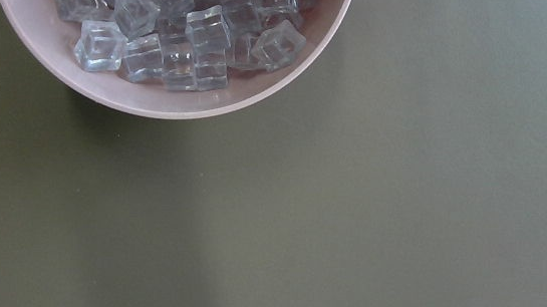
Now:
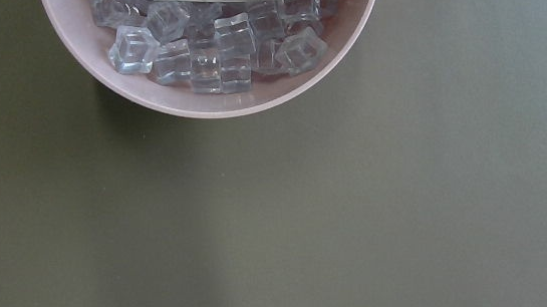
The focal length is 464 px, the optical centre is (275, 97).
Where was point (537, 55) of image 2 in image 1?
[527, 46]
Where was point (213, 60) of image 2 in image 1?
[186, 56]
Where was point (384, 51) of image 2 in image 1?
[369, 44]
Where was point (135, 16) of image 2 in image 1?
[104, 9]
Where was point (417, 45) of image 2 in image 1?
[402, 37]
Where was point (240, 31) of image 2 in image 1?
[213, 25]
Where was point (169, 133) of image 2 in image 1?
[144, 132]
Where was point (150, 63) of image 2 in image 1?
[118, 60]
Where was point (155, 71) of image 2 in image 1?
[124, 68]
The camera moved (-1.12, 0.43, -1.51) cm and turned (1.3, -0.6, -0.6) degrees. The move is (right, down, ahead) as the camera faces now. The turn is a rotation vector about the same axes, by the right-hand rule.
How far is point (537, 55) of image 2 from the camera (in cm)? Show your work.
Same point in image 1: (527, 46)
Lens distortion: small
With the camera's turn undone = (527, 46) rotated by (-1.3, 0.6, 0.6) degrees = (533, 59)
Parallax in x = 533 - 537 = -4 px, too small to triangulate
Depth by eye ~ 36.6 cm
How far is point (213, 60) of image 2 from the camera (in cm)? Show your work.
Same point in image 1: (186, 56)
Lens distortion: small
With the camera's turn undone = (186, 56) rotated by (-1.3, 0.6, 0.6) degrees = (192, 66)
Parallax in x = 192 - 213 = -21 px
Pixels from centre = 192 - 275 = -83 px
Depth = (focal length * move right - pixels from centre * move ahead) / parallax = (464 * (-1.12) - (-83) * (-1.51)) / (-21) = (-519.68 - 125.33) / (-21) = -645.01 / (-21) = 30.7 cm
